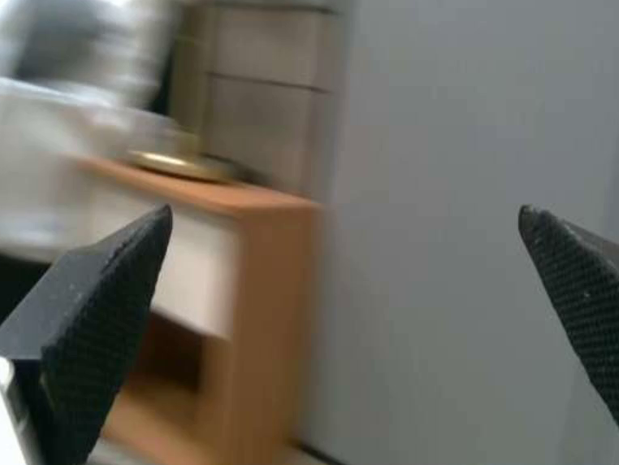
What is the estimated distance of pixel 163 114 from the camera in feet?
3.158

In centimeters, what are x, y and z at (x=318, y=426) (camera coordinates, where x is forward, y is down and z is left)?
(97.4, 35.5, -2.0)

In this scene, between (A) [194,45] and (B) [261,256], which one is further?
(A) [194,45]

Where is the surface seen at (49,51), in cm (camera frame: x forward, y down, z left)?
(71.6, -25.3, 48.6)

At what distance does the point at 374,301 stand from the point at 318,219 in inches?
7.42

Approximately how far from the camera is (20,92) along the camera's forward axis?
659 millimetres

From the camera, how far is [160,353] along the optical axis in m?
1.039

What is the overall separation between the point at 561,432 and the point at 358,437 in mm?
414

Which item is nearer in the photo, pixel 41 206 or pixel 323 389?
pixel 41 206

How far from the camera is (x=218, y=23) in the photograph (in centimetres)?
97.2

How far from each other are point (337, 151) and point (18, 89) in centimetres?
59.6

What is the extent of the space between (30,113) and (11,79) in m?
0.054

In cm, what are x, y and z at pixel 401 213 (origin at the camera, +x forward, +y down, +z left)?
(81.4, -3.0, -18.8)

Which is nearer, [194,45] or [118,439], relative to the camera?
[118,439]

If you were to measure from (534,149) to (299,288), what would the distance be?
0.474 metres

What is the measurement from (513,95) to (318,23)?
0.413 m

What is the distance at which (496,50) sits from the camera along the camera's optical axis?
695 millimetres

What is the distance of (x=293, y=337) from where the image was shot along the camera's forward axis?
805 millimetres

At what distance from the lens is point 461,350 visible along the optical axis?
792mm

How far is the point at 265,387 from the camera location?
2.422 feet

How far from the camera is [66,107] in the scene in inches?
28.36
